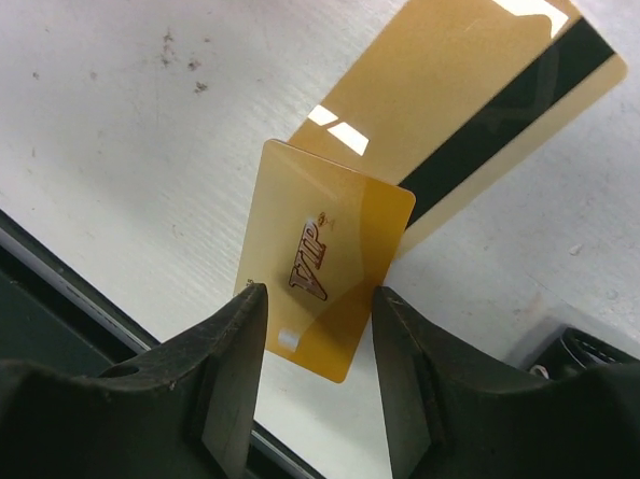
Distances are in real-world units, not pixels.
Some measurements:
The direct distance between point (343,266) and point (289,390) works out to 6.7cm.
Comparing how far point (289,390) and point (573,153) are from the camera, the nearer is point (573,153).
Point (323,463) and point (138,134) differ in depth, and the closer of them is point (138,134).
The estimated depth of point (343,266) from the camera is 15.0cm.
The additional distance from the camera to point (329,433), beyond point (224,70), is 4.3cm.
